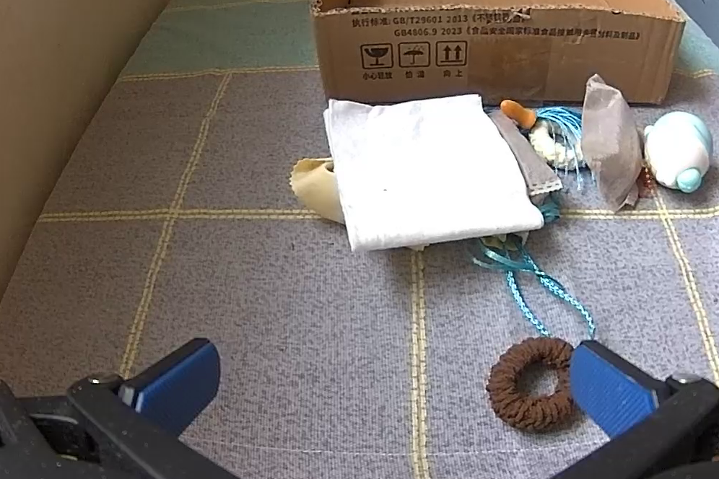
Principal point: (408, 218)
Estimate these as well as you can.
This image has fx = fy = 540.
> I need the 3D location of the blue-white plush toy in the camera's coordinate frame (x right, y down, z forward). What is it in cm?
(17.1, -4.4, 29.4)
